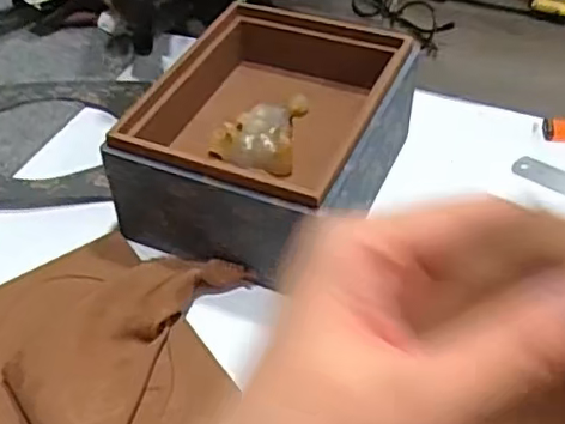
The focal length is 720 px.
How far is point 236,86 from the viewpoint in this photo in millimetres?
619

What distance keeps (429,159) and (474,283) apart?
1.486 feet

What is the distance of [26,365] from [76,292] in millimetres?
61

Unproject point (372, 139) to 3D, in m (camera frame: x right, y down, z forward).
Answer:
(0.067, -0.053, 0.535)

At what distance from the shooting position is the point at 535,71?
0.74 m

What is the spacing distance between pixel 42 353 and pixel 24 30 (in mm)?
448

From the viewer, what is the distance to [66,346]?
0.49 meters

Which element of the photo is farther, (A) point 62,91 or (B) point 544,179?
(A) point 62,91

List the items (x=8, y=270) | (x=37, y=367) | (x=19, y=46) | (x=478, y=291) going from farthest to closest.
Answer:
(x=19, y=46) → (x=8, y=270) → (x=37, y=367) → (x=478, y=291)

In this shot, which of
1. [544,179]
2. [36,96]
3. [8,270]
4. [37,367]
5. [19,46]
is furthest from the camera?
[19,46]

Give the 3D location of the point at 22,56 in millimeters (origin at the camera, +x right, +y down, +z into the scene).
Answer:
(-277, -165, 753)

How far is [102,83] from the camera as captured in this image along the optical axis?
0.72 metres

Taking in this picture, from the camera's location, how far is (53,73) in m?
0.73

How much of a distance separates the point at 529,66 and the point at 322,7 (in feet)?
0.74

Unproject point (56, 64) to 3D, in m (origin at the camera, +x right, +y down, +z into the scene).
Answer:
(-0.236, -0.155, 0.744)

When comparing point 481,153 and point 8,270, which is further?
point 481,153

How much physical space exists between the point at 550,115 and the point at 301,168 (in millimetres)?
273

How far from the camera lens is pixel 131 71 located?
2.414ft

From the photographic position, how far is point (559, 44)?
2.537ft

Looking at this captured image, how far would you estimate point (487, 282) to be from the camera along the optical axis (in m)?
0.20

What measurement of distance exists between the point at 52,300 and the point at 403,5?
0.52 metres

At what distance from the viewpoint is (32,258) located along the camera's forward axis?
0.57 m
